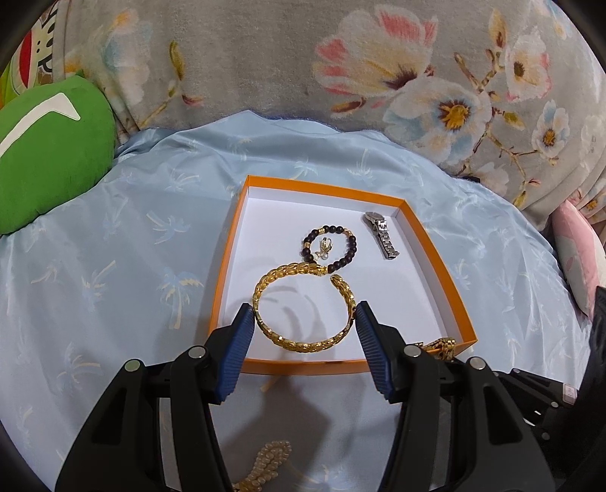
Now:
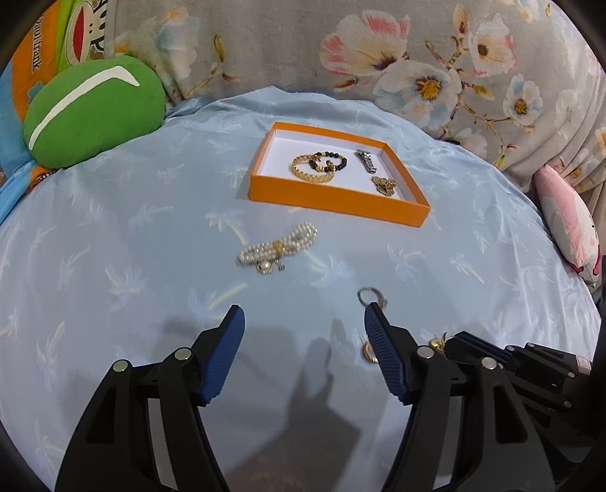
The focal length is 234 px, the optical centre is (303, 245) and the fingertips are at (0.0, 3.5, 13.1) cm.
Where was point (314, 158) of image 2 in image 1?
[310, 241]
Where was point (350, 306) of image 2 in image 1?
out of view
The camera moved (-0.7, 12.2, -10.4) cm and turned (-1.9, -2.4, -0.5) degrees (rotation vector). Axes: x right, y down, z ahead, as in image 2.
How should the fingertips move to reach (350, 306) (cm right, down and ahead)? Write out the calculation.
In image 1: out of view, so can't triangulate
Estimated depth ≈ 16.8 cm
Right of the camera ≈ 3.5 cm
Down from the camera ≈ 4.5 cm
Offset = (right, down, depth) - fingertips = (3.5, 4.5, 16.8) - (0.0, 3.5, 13.1) = (3.5, 1.0, 3.7) cm
Between the fingers? no
